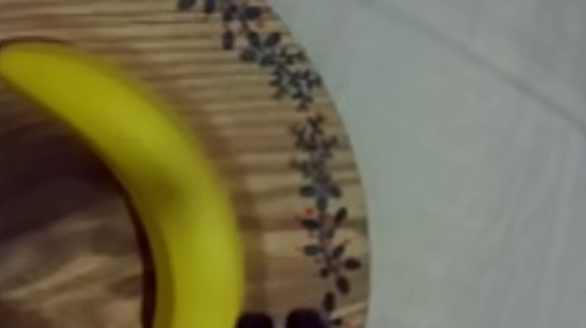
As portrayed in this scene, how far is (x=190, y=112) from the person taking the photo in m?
0.29

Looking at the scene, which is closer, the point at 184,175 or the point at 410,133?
the point at 184,175

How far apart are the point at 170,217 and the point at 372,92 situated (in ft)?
0.40

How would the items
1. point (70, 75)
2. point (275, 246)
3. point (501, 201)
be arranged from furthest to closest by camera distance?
point (501, 201)
point (275, 246)
point (70, 75)

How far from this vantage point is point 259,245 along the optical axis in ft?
0.99

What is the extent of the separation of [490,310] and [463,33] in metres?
0.15

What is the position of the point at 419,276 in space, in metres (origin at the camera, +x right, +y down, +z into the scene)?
(0.064, 0.056, 0.349)

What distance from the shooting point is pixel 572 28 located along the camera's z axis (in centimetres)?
39.4

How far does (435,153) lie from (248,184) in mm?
105

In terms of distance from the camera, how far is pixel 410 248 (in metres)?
0.35

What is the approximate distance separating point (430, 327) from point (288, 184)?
11.5 cm

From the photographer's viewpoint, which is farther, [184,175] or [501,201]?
[501,201]

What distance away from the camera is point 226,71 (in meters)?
0.29

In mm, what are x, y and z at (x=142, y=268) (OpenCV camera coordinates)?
(-62, 44, 286)

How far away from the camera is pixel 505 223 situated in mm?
373

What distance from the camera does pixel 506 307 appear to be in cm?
37.6

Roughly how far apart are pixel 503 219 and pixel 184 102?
188 mm

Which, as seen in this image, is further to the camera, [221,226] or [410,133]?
[410,133]

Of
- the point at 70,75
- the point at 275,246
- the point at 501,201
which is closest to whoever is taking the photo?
the point at 70,75

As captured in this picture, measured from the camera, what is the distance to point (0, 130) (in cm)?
26.0

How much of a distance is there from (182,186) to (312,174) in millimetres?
65

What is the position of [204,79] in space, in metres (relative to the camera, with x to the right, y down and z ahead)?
(-0.037, -0.035, 0.291)

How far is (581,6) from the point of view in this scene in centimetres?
39.8
